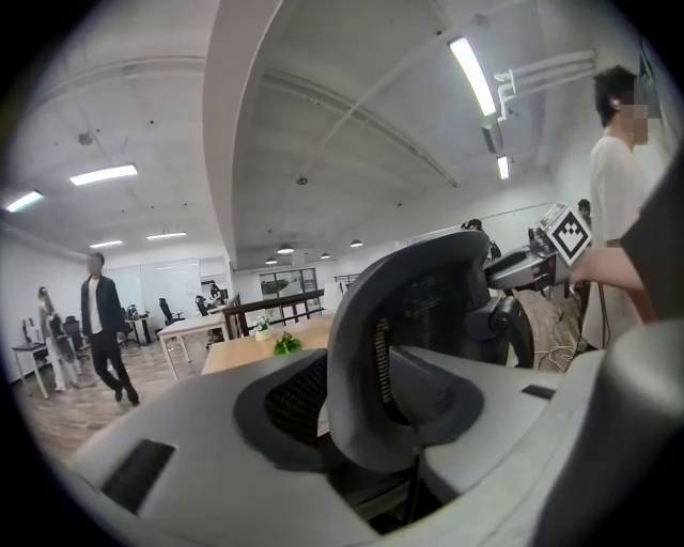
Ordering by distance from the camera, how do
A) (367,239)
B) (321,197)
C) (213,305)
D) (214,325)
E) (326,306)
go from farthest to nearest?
(367,239), (321,197), (213,305), (214,325), (326,306)

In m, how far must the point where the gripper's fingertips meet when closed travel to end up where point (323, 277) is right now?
7.708

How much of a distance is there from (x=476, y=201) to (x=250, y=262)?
29.098ft

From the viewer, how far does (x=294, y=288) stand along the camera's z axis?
6.974 meters

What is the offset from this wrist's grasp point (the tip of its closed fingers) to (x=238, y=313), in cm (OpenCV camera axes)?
(-112.1, 38.9, 132.5)

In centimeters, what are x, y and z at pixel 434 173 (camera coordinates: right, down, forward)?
(252.5, -283.4, 395.6)

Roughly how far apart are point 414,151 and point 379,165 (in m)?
0.928

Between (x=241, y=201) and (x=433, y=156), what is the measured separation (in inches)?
195.11

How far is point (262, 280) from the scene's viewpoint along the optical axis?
6526mm

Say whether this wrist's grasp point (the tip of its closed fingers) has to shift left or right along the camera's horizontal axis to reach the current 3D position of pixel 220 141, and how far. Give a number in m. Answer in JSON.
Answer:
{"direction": "left", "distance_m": 0.945}

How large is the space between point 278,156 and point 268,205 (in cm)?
189.5

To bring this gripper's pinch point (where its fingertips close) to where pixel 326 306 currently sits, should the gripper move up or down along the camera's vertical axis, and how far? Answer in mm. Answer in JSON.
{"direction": "down", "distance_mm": 218}

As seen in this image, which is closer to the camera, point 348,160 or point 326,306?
point 326,306

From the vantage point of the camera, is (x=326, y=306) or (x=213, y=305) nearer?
(x=326, y=306)

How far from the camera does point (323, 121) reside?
2.060 meters

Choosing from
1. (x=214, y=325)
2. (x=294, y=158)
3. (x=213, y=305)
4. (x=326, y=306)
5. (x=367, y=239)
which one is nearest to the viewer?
(x=326, y=306)

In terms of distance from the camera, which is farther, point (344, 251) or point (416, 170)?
point (344, 251)

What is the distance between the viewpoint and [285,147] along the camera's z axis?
8.142 ft

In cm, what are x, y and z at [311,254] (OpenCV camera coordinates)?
(-175.7, -76.2, 766.7)

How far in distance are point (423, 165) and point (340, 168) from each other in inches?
79.96

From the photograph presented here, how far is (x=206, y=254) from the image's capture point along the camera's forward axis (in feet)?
14.457

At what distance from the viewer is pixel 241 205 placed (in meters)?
3.859

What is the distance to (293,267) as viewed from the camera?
6919 millimetres

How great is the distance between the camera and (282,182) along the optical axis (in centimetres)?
345.3

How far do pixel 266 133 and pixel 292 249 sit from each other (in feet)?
11.708

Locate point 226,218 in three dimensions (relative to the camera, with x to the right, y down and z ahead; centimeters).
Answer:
(-185.4, -79.4, 205.0)

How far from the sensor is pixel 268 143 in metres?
2.260
